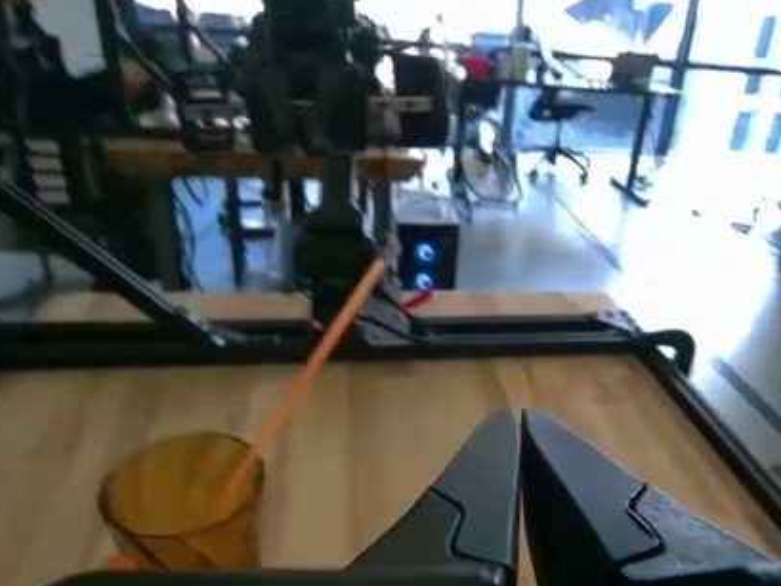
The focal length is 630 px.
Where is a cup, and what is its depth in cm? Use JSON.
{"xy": [180, 491], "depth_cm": 38.9}
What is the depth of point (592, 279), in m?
3.041
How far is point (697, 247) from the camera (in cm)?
362.1
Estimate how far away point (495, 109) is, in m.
3.969
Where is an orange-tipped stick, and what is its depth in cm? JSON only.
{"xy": [270, 432], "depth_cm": 37.8}
